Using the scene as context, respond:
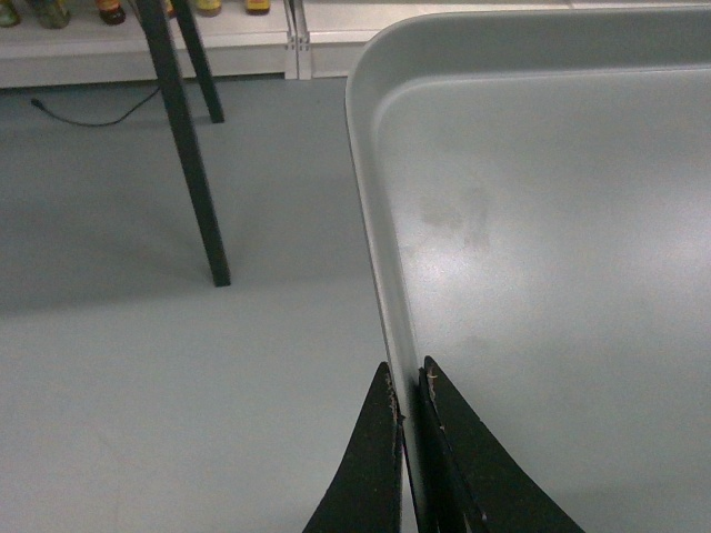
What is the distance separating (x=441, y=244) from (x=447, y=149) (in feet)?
0.104

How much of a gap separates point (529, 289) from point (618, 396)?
0.105 feet

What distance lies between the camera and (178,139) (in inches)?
32.05

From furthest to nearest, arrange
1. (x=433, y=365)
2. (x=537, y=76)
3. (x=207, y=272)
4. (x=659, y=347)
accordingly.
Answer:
(x=207, y=272), (x=537, y=76), (x=659, y=347), (x=433, y=365)

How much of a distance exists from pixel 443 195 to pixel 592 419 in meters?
0.067

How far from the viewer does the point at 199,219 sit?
3.009 ft

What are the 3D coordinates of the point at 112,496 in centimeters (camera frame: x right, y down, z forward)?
(-45.9, 41.1, 81.8)

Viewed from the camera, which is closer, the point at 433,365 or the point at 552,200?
the point at 433,365

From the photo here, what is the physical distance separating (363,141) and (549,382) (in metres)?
0.079

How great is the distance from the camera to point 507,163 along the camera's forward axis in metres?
0.130

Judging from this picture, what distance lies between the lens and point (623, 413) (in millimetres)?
102

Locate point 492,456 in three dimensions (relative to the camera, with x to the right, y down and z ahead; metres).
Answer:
(0.020, 0.029, 0.070)

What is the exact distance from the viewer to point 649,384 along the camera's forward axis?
0.348 feet

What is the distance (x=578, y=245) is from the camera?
0.121 m

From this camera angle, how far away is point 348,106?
12.4 centimetres

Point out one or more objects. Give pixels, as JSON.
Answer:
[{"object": "grey floor", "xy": [133, 366]}]

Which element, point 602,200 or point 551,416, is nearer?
point 551,416

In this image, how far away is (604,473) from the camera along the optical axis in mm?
96
